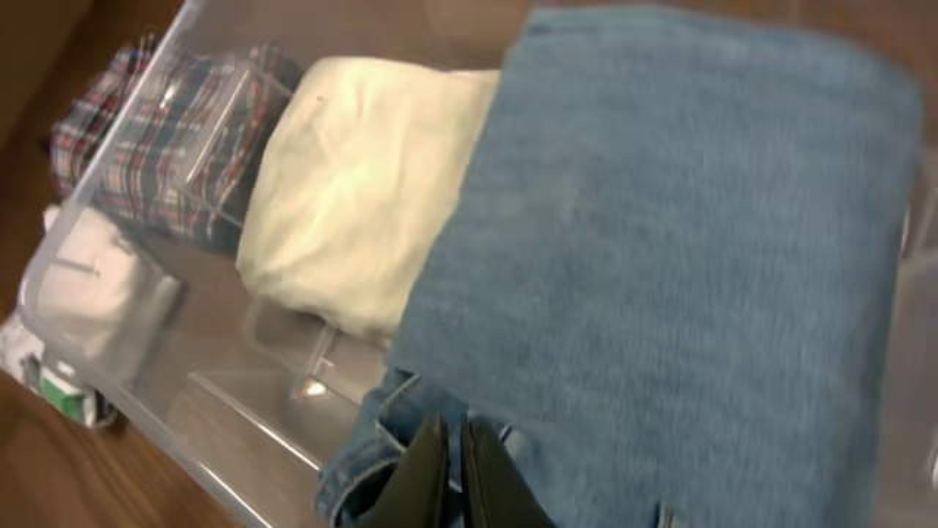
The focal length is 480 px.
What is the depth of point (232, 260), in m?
0.381
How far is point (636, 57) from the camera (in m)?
0.195
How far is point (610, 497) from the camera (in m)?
0.137
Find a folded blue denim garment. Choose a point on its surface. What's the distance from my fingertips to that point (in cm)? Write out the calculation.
Where the fingertips would meet: at (463, 437), depth ~ 9.5 cm
Folded blue denim garment: at (688, 250), depth ~ 17.1 cm
Forward = object depth - fingertip depth = 17.1 - 9.5 = 7.6 cm
Right of the fingertips ~ 8.1 cm
Down from the fingertips ~ -3.9 cm
Distance = sqrt(forward**2 + right**2 + down**2) = sqrt(7.6**2 + 8.1**2 + (-3.9)**2) = 11.8 cm
